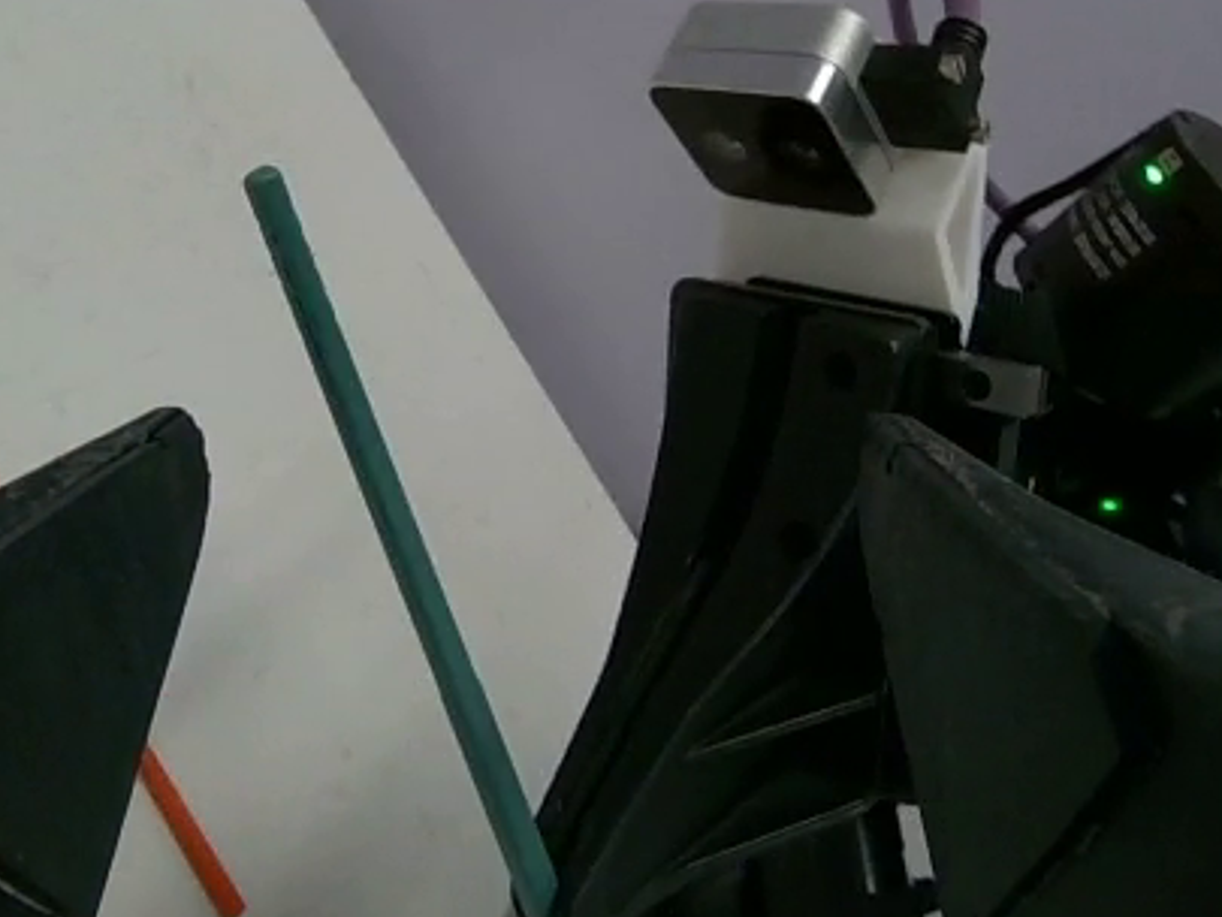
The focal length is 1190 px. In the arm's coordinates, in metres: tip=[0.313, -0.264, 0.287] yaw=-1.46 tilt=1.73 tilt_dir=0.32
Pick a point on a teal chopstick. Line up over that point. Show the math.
Teal chopstick: at (508, 812)
Where the gripper would land: left of the picture
Offset right in the picture ≈ 0.067 m
Offset up in the picture ≈ 0.002 m
Picture right, in the arm's axes = (cos(yaw), sin(yaw)) = (cos(-1.46), sin(-1.46)) = (0.111, -0.994)
Picture up, in the arm's axes = (-sin(yaw), cos(yaw)) = (0.994, 0.111)
Move = offset right · picture right + offset up · picture up = 0.067 · (0.111, -0.994) + 0.002 · (0.994, 0.111) = (0.009, -0.066) m
Target = tip + move = (0.313, -0.264) + (0.009, -0.066) = (0.322, -0.330) m
Length of the move = √(0.009² + (-0.066)²) = 0.067 m
Lined up before moving (within 0.02 m)? 0.067 ≥ 0.02, so no
